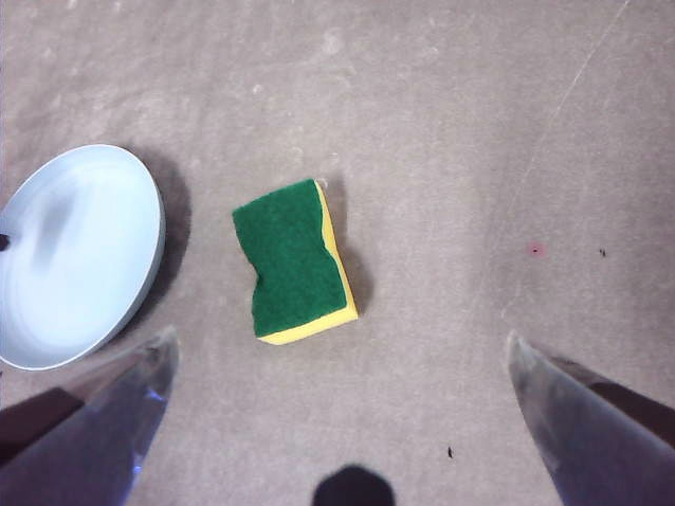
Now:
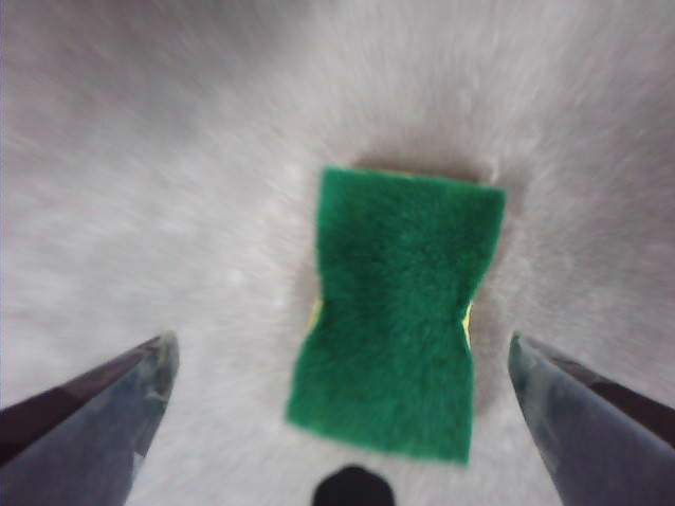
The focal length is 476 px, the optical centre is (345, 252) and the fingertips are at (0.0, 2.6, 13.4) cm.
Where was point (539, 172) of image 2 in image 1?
[345, 172]
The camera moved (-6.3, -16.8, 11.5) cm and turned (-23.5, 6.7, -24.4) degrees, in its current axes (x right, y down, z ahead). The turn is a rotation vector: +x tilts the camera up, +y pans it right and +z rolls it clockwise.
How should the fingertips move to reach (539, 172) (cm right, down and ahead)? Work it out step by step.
Same point in image 1: (345, 172)
Lens distortion: small
Corrected for the turn = (345, 172) rotated by (23.5, -6.7, 24.4) degrees = (371, -55)
Disparity in y = -55 - 172 = -227 px
Pixels from centre = -55 - 252 = -307 px
Depth = (focal length · move down - pixels from centre · move ahead) / disparity = (476 · (-16.8) - (-307) · 11.5) / (-227) = (-7996.8 - (-3530.5)) / (-227) = -4466.3 / (-227) = 19.7 cm
Right of the camera = (x - centre x) · depth / focal length = (539 - 345) · 19.7 / 476 = 8.0 cm
Down from the camera = (y - centre y) · depth / focal length = (172 - 252) · 19.7 / 476 = -3.3 cm
Offset = (right, down, depth) - fingertips = (8.0, -3.3, 19.7) - (0.0, 2.6, 13.4) = (8.0, -5.9, 6.3) cm
Between the fingers? no
